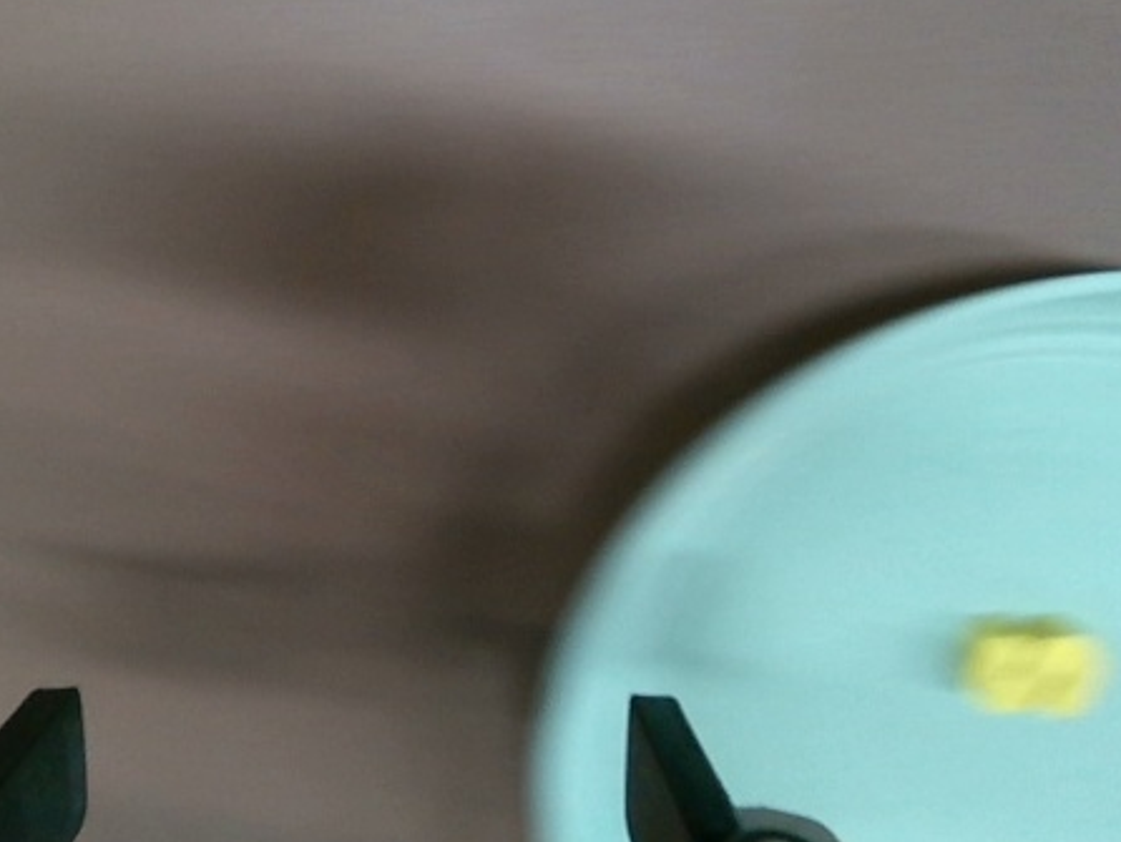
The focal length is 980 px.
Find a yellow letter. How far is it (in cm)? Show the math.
Location: (1036, 667)
Opposite edges: (1030, 712), (1037, 620)
Size in the image = sqrt((1037 - 1030)**2 + (712 - 620)**2) = 92 px
Actual size ~ 1.9 cm
Distance = focal length * actual size / size in the image = 980 * 1.9 / 92 = 20.2 cm
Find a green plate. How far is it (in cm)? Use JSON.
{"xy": [878, 519], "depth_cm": 19.4}
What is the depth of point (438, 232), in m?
0.186
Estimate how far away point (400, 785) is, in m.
0.221
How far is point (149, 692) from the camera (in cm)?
21.7
